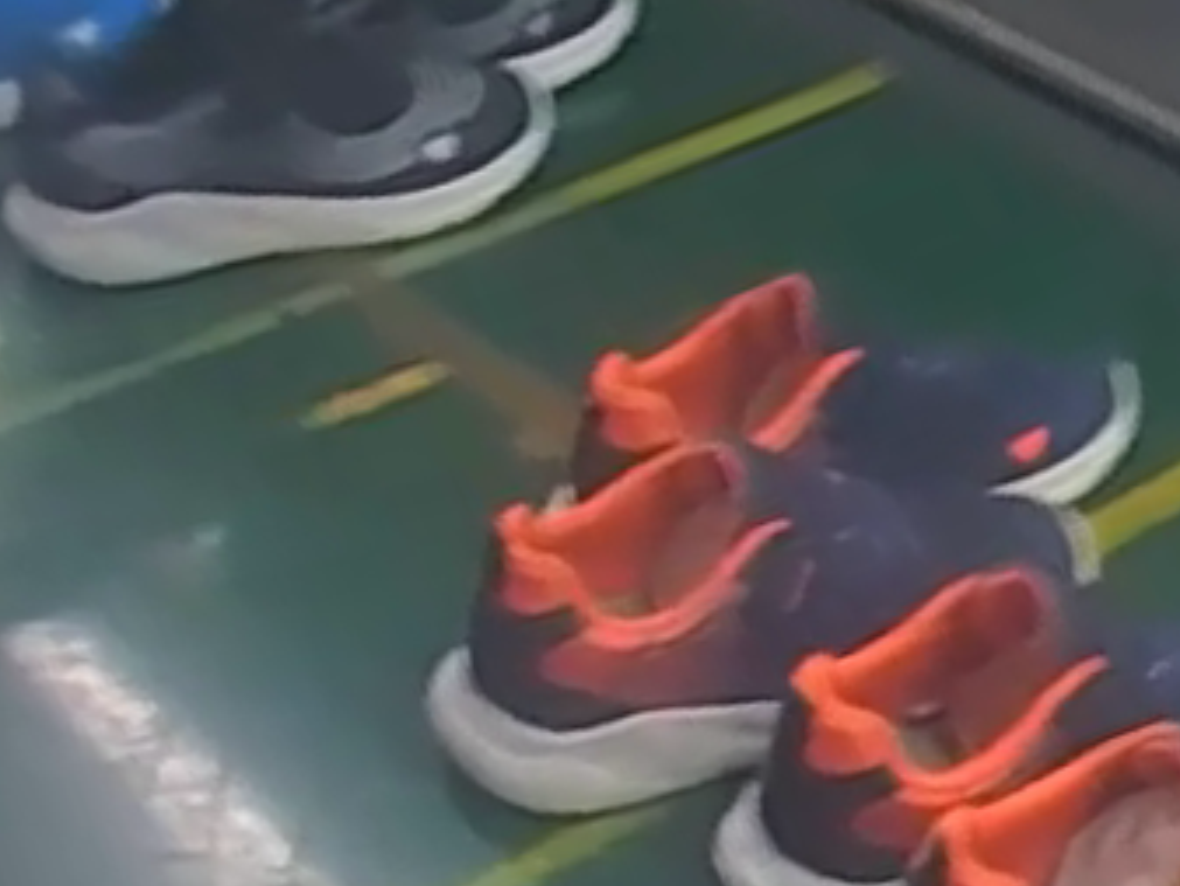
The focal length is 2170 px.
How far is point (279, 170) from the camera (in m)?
1.003
